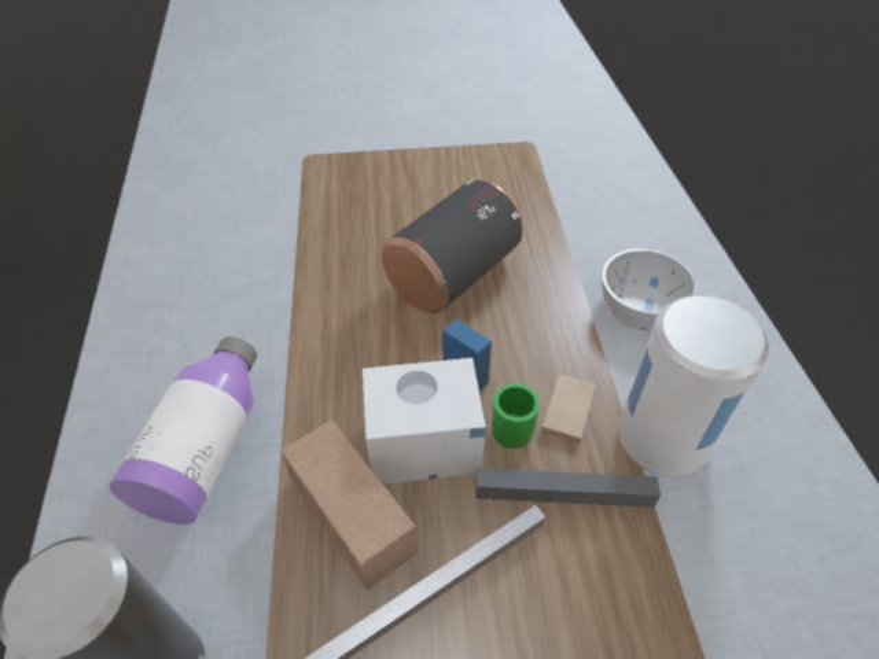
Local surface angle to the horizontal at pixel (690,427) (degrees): 90
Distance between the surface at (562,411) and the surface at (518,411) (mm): 33
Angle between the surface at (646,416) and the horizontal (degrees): 90
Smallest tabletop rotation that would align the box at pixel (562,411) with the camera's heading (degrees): 21
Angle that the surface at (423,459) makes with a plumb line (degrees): 0
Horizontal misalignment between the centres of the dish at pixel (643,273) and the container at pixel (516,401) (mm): 175
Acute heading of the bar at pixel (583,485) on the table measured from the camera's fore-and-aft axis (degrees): 86
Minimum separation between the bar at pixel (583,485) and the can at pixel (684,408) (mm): 10
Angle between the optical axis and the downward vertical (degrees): 41
